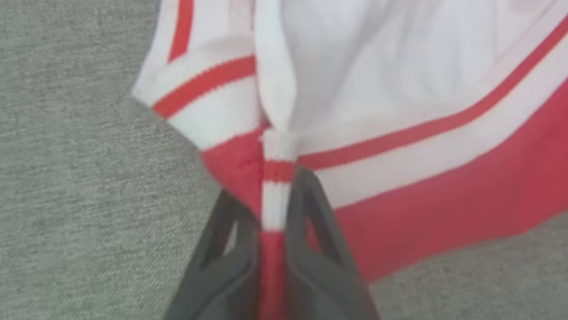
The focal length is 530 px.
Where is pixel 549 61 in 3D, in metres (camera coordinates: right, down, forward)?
(0.075, -0.028, 0.145)

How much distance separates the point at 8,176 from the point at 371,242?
0.342ft

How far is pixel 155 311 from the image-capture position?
0.142m

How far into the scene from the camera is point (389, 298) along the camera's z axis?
0.143 meters

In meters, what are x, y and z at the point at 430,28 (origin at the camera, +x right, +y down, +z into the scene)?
(0.040, -0.036, 0.142)

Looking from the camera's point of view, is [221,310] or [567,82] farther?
[567,82]

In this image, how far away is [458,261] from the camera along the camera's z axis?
0.146m

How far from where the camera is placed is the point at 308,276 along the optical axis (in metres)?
0.077

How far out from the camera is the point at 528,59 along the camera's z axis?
0.145 meters

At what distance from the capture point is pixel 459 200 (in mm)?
138

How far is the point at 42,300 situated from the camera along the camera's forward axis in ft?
0.471

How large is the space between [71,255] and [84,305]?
0.55 inches

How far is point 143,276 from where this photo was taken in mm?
145

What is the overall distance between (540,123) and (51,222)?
138 millimetres

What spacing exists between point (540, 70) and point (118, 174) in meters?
0.123

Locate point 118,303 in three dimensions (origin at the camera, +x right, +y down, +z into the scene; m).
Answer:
(-0.044, 0.038, 0.143)

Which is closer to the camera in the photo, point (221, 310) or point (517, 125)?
point (221, 310)

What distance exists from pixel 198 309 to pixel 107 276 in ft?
0.269

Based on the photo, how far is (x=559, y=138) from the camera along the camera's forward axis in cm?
14.3

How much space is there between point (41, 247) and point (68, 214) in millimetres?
11
